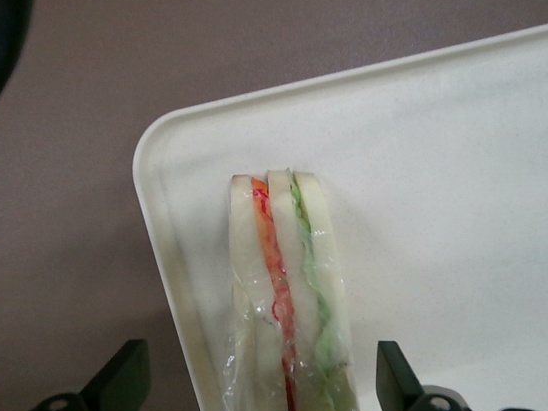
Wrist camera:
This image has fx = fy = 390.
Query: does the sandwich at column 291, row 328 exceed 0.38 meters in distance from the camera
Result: no
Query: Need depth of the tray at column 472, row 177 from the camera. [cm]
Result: Close to 21.3 centimeters.
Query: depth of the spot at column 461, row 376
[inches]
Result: It's 9.0 inches away.
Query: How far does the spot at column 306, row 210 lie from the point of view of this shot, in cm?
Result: Estimated at 20.4 centimeters.
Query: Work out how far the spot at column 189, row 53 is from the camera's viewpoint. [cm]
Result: Somewhere near 21.8 centimeters.
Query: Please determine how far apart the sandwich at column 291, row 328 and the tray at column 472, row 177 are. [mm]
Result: Close to 135 millimeters.
